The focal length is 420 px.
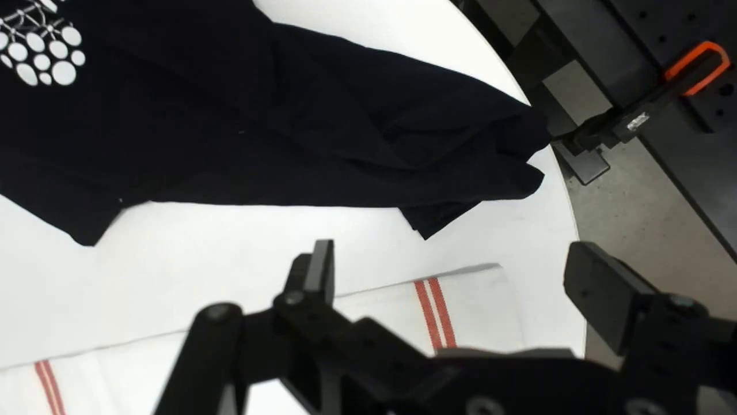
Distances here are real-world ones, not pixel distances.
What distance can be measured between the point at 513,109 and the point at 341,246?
8.67 inches

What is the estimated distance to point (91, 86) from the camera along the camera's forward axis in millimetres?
472

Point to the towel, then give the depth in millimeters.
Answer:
(478, 310), 437 millimeters

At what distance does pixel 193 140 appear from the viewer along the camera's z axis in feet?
1.499

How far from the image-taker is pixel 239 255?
48.2 centimetres

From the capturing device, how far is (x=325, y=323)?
106mm

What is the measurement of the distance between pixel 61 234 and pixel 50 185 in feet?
0.211

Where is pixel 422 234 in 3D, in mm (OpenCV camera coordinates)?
(53, 26, 430)

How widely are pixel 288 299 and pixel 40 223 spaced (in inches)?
22.71

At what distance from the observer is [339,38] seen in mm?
428

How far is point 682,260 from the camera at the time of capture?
1161mm

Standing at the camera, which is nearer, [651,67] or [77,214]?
[651,67]

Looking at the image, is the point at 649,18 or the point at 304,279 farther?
the point at 649,18

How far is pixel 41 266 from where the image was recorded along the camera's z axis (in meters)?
0.545

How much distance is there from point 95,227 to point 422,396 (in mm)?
547

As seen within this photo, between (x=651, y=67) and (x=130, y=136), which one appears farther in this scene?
(x=130, y=136)

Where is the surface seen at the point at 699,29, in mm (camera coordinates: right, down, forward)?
(273, -148, 350)

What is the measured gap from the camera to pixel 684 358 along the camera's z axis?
0.089 metres
